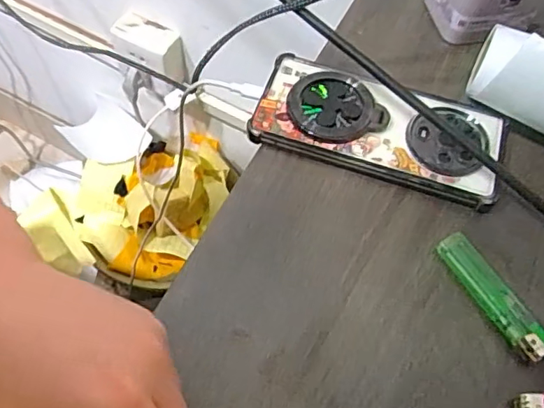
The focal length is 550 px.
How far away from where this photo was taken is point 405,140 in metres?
0.360

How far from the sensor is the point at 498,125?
37.2cm

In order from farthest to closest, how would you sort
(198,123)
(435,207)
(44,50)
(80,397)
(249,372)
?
1. (44,50)
2. (198,123)
3. (435,207)
4. (249,372)
5. (80,397)

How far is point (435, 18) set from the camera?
16.74 inches

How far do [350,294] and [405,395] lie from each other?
0.061 m

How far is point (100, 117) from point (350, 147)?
0.730m

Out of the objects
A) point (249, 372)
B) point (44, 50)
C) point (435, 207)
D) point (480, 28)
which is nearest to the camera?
point (249, 372)

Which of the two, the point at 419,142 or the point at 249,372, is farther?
the point at 419,142

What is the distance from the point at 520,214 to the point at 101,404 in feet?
0.905

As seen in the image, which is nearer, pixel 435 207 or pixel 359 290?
pixel 359 290

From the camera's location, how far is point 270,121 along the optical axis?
0.362m

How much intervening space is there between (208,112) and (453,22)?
0.449m

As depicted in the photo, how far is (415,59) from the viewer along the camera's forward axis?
0.416 meters

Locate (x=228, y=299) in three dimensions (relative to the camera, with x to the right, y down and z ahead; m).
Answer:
(-0.025, 0.054, 0.306)

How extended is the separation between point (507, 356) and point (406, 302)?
0.201 ft

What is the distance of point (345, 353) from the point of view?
298 millimetres

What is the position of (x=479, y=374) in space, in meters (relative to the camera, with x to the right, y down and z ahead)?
(0.113, 0.094, 0.298)

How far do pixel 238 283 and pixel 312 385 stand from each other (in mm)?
69

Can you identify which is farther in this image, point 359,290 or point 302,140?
point 302,140

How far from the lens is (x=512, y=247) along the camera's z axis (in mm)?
341

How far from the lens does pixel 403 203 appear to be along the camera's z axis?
0.352 m

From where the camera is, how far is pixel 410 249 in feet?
1.097

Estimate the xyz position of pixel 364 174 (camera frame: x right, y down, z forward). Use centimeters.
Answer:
(6.1, -2.0, 35.8)
